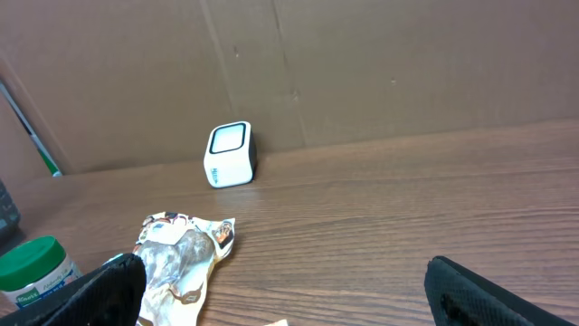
How far is the green-lidded jar seen at column 39, row 270 in front of your fingers, counting only the gripper's forward direction in inches?
approx. 6.9 inches

Which way, and how far, should the hand shift sideways to be centered on the green-lidded jar seen at column 39, row 270 in inches?
11.1 inches to the left

Self-check: in my camera frame, up or down to aim at the green-lidded jar seen at column 39, row 270?
down

